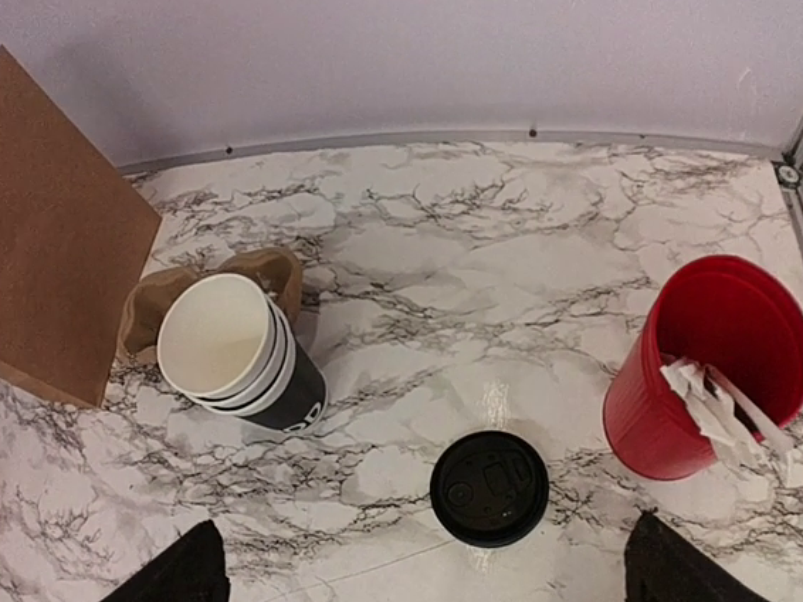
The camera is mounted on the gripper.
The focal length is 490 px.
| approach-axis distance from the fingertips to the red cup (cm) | 18.9 |
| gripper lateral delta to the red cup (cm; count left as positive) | -20.0 |
